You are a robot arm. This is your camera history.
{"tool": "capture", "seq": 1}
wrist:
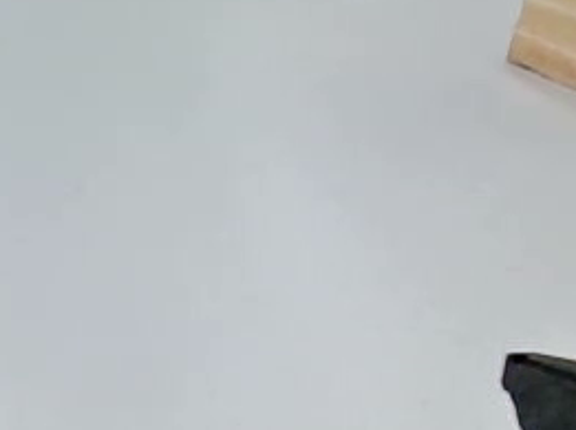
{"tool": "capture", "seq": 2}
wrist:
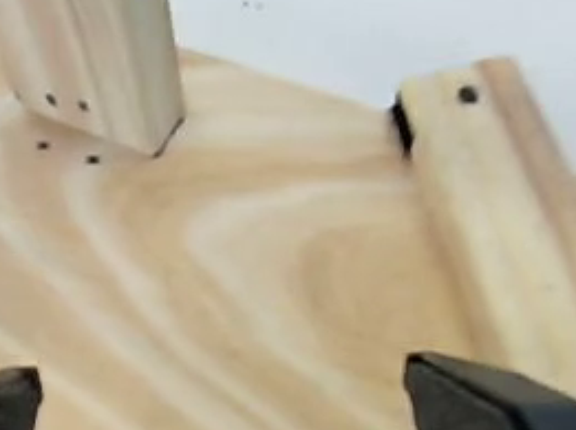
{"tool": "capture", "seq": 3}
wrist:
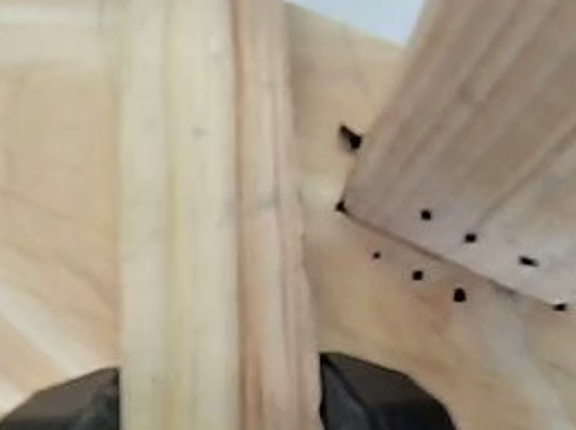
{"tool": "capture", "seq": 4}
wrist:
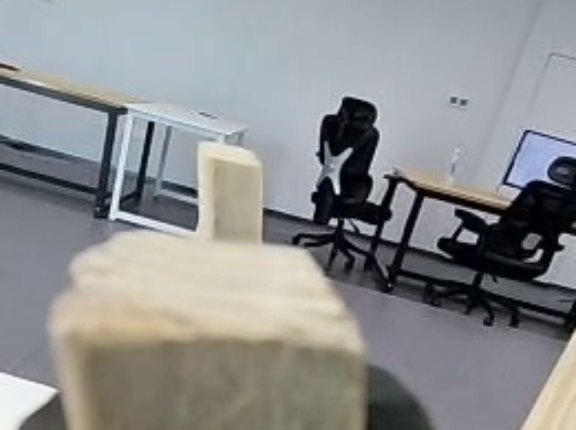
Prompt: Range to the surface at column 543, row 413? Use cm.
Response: 25.6

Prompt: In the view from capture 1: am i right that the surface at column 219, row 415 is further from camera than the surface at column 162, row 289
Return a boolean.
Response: false

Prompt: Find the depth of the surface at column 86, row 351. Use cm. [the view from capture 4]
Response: 5.5

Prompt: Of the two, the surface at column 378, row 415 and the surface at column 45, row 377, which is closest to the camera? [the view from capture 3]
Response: surface at column 378, row 415

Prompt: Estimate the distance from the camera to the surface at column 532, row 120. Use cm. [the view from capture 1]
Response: 28.4

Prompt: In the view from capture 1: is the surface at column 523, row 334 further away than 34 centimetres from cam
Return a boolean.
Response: false

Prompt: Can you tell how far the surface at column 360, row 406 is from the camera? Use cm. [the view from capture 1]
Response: 16.3

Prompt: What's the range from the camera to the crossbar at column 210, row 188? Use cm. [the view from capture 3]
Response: 10.6

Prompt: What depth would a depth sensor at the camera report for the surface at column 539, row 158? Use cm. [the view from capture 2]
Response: 17.3

